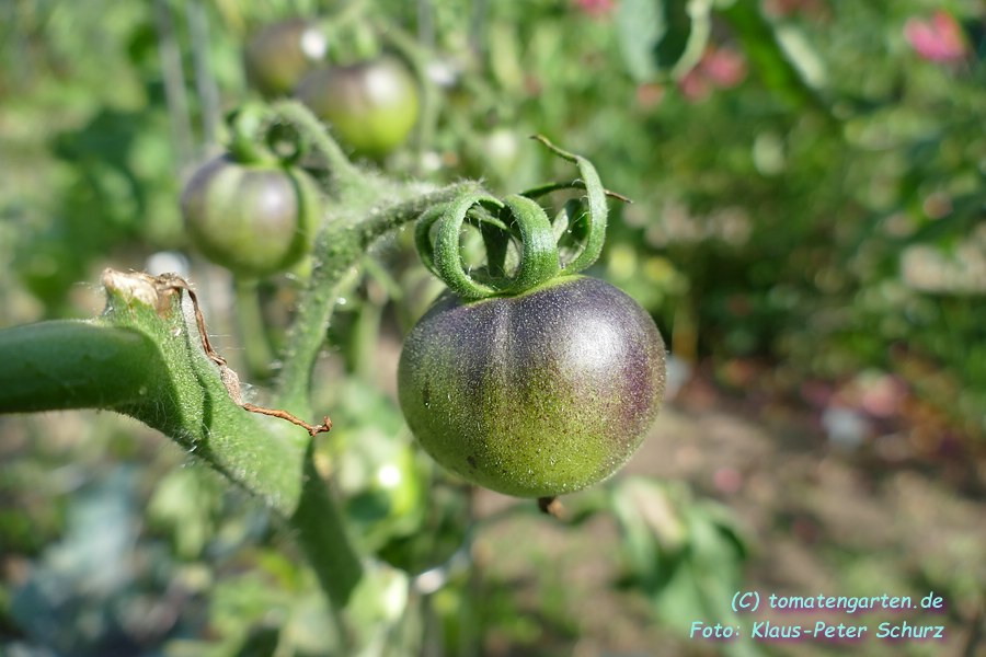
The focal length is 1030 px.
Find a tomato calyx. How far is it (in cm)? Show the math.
Position in the image: (516, 237)
Endpoints: (422, 261), (606, 210)
Size in pixels = √((606 - 422)² + (261 - 210)²) = 191 px
Actual size ≈ 2.9 cm
Depth = focal length × actual size / size in pixels = 1030 × 2.9 / 191 = 15.6 cm
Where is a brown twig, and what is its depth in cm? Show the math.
Position in the image: (220, 361)
Endpoints: (155, 276), (312, 436)
Size in pixels = √((312 - 155)² + (436 - 276)²) = 224 px
Actual size ≈ 3.2 cm
Depth = focal length × actual size / size in pixels = 1030 × 3.2 / 224 = 14.7 cm
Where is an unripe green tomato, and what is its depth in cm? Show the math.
Position in the image: (534, 385)
Endpoints: (400, 401), (663, 370)
Size in pixels = √((663 - 400)² + (401 - 370)²) = 265 px
Actual size ≈ 3.9 cm
Depth = focal length × actual size / size in pixels = 1030 × 3.9 / 265 = 15.2 cm
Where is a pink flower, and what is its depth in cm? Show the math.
Position in the image: (713, 73)
Endpoints: (681, 92), (743, 57)
Size in pixels = √((743 - 681)² + (92 - 57)²) = 71 px
Actual size ≈ 5.0 cm
Depth = focal length × actual size / size in pixels = 1030 × 5.0 / 71 = 72.5 cm
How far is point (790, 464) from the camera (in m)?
0.67
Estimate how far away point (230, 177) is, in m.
0.20
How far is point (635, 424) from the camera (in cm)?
15.4
